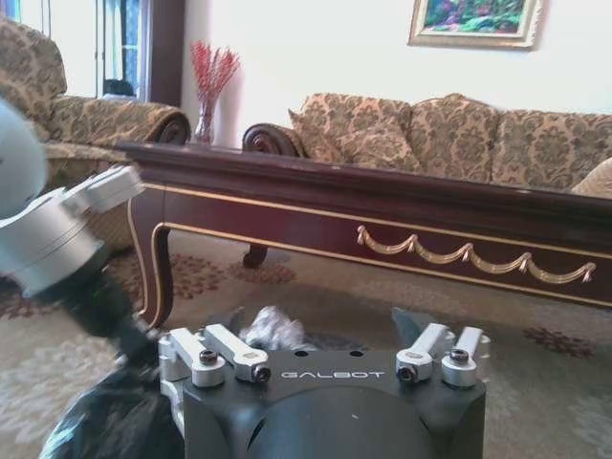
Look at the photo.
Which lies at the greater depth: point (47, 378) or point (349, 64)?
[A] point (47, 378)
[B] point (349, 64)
B
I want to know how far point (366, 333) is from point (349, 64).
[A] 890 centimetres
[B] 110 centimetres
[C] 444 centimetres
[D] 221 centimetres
D
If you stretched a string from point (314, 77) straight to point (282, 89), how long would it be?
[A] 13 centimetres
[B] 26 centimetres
B
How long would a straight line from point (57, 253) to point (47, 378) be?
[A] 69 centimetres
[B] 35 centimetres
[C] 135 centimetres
A
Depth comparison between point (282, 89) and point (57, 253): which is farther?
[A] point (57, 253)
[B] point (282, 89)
B
